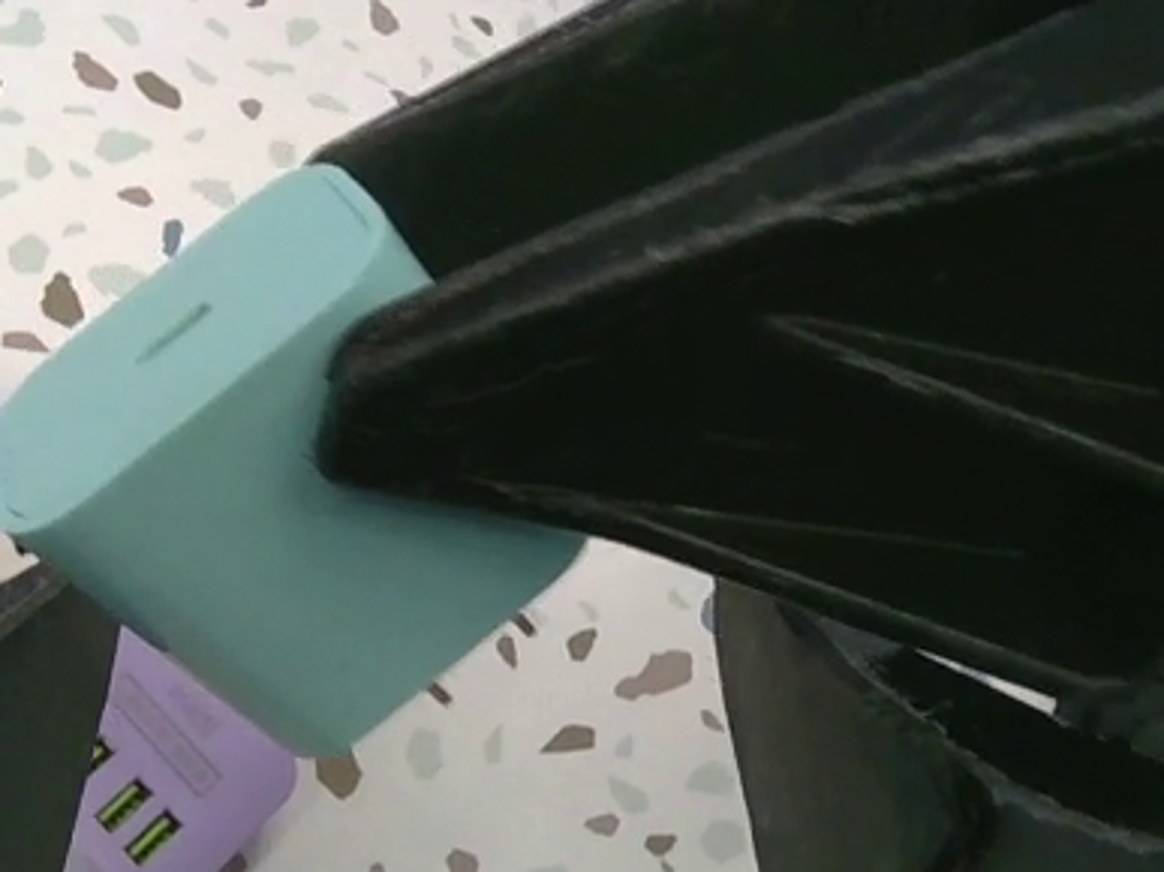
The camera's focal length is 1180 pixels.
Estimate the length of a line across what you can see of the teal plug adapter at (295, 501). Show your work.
Actual size ≈ 4.6 cm
Opposite edges: (133, 292), (432, 677)
Apparent size = √((432 − 133)² + (677 − 292)²) = 487 px
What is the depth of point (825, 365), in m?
0.090
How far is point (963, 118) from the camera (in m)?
0.083
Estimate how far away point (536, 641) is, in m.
0.350
